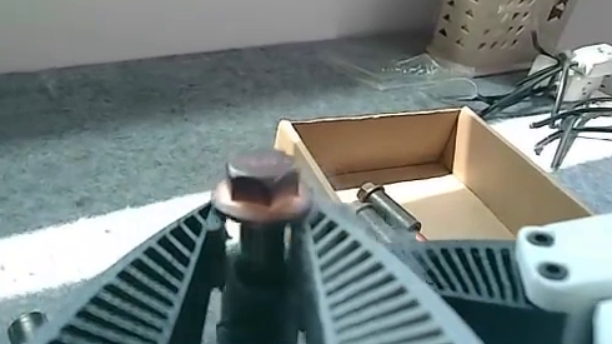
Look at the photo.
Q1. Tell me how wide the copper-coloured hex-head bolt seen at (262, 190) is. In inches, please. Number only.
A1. 0.7

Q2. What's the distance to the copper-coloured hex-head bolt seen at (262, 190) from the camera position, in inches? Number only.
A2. 4.3

